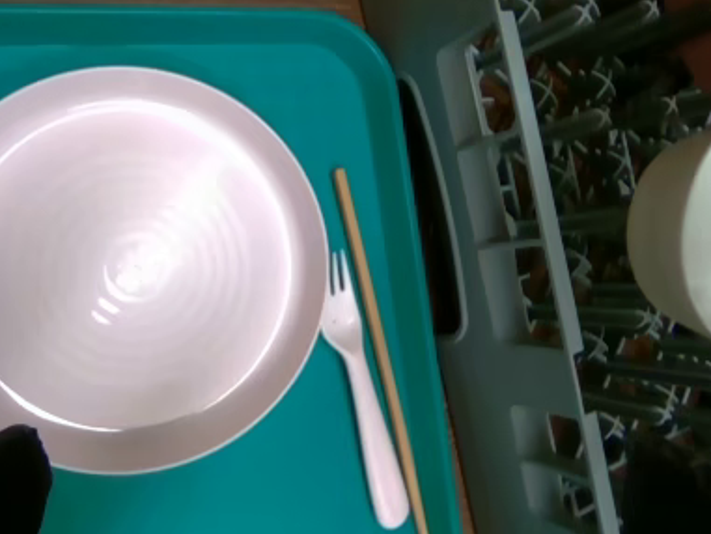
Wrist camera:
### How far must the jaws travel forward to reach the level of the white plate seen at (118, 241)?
Estimated 19.0 cm.

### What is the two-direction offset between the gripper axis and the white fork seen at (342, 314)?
The sideways and vertical offset from the gripper's axis to the white fork seen at (342, 314) is 0.3 cm right and 10.8 cm down.

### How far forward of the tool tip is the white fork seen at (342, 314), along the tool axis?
The white fork is 21.0 cm ahead.

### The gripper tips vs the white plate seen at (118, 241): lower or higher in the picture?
The gripper tips are lower in the picture.

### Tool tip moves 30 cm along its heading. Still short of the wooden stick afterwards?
no

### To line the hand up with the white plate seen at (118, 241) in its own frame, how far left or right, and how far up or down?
It's 10.5 cm left and 5.4 cm down in the gripper's frame.

